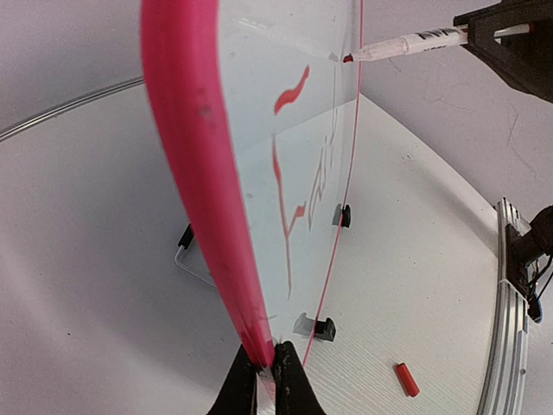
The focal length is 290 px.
Break down the path from the hand to the marker @ (411, 43) into its three gripper-frame parts. Report lengths in millimetres. No need to be exact. Answer in JSON. Use signs: + is right and down and forward. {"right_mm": 67, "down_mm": -106, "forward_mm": 74}
